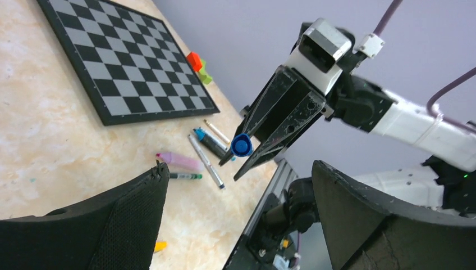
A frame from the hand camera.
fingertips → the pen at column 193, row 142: 0.376 m.
